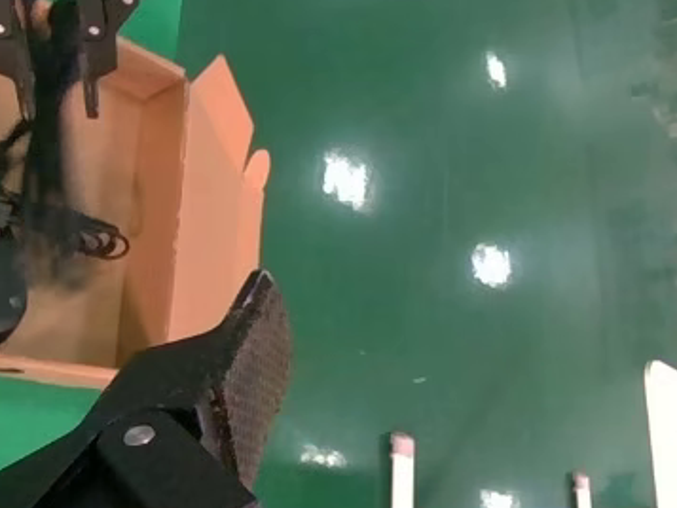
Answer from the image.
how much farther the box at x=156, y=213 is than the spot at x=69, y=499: 0.544 meters.
